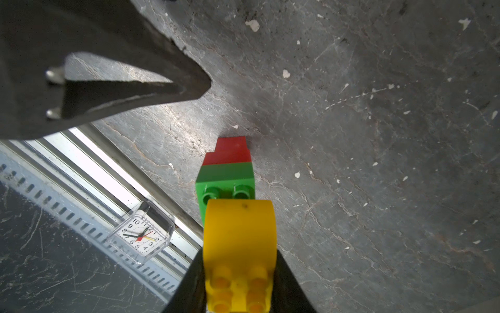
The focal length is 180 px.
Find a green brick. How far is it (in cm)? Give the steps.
Position in the image: (230, 178)
Edge pixels: (197, 195), (254, 186)
Span in the image = sqrt((254 - 197)^2 + (195 - 186)^2) = 58 px
Actual span ≈ 3.2 cm
Distance = focal length * actual span / span in the image = 180 * 3.2 / 58 = 9.9 cm
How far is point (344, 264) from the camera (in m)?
0.293
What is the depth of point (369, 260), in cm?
29.1
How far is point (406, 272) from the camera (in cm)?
30.5
